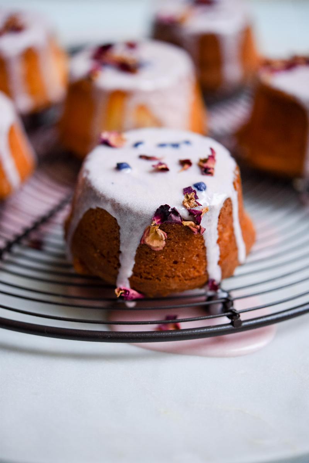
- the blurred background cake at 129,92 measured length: 6.7cm
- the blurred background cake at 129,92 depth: 39.1cm
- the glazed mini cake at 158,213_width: 6.8cm
